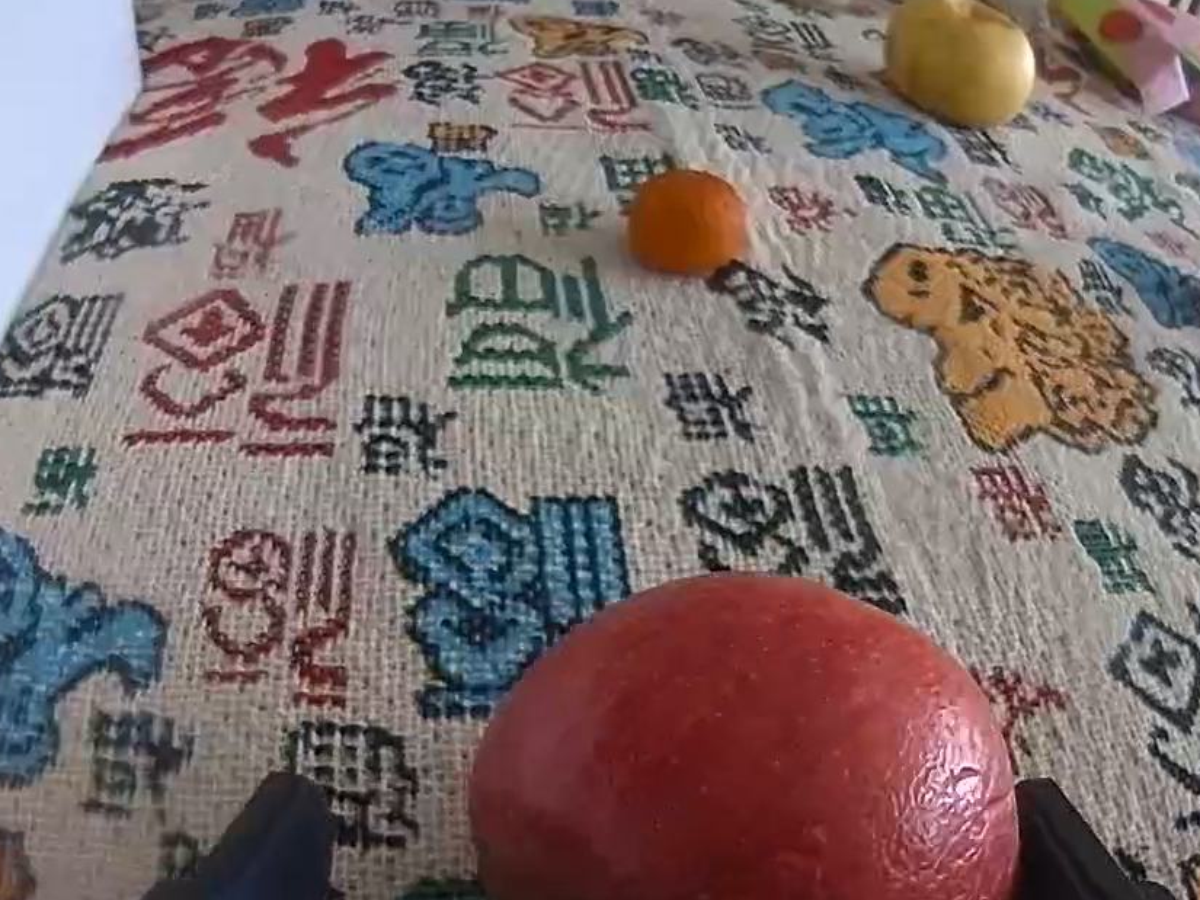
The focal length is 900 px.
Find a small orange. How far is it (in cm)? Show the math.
Pixel: (691, 223)
Opposite edges: (627, 221), (748, 221)
Size in pixels = 748 − 627 = 121 px
Real size ≈ 3.1 cm
Distance from the camera = focal length × real size / size in pixels = 900 × 3.1 / 121 = 23.1 cm
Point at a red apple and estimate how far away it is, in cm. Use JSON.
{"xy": [739, 807], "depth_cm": 8.3}
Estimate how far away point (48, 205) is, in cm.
20.2
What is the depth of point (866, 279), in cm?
24.4
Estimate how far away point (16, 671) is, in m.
0.132
